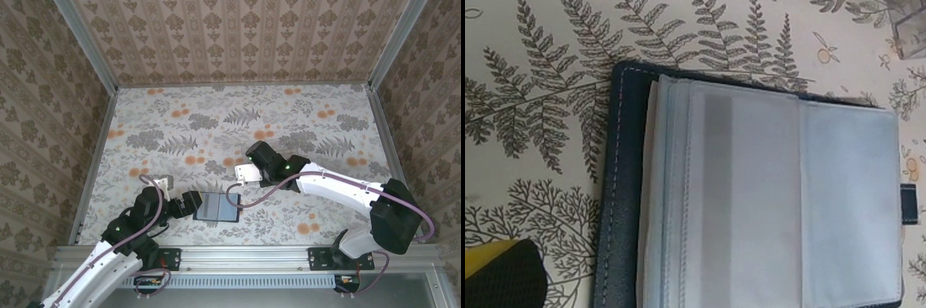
Q1. What's the approach distance from the fingertips to the opened card holder located at <620, 194>?
[1] 138mm
[2] 32mm
[3] 16mm
[4] 67mm
A1. [4] 67mm

Q2. Is the opened card holder located at <620, 194> on the left or right of the gripper as seen in the photo?
[1] left
[2] right
A2. [1] left

